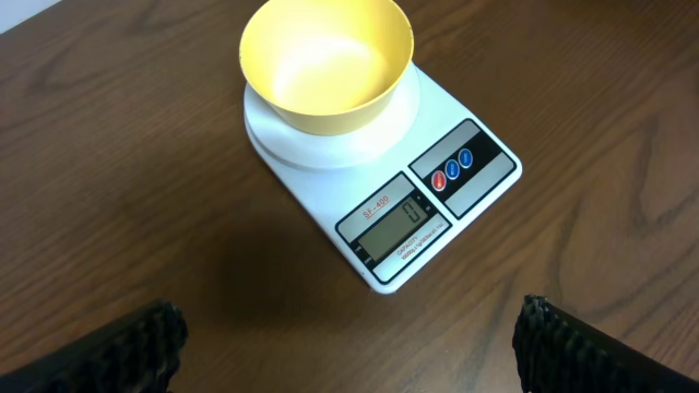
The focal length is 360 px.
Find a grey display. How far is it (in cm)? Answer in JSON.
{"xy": [406, 217], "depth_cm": 25.9}
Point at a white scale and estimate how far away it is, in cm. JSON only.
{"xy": [394, 181], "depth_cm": 26.7}
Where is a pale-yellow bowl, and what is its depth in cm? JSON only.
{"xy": [326, 48], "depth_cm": 29.0}
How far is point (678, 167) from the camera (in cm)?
28.5
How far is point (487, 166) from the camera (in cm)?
27.4
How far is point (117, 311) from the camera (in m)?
0.259
